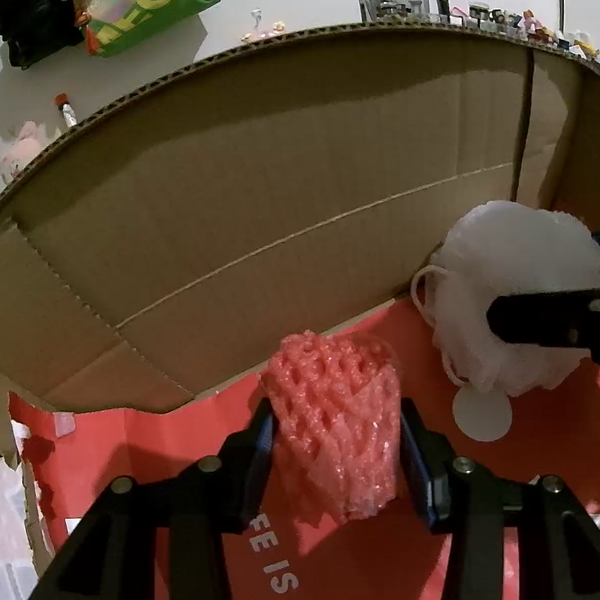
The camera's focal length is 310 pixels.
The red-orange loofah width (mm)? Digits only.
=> 38
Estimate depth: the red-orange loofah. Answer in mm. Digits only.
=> 95
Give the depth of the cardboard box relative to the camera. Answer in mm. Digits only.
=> 96
